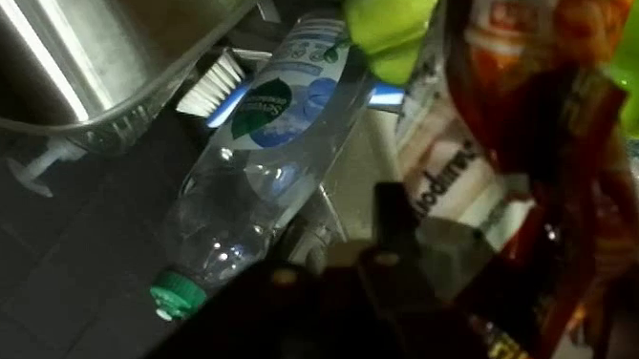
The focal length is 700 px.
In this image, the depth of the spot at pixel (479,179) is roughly 146 millimeters.
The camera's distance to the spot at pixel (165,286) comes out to 376 millimeters.
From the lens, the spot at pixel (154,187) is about 717 millimeters away.
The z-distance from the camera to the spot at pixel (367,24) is 354 millimeters.
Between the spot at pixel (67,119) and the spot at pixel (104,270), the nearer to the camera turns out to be the spot at pixel (67,119).
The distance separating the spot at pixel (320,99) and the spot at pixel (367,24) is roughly 76 millimeters.
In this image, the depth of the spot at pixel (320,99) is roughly 420 millimeters.
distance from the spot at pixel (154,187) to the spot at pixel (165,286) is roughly 355 millimeters
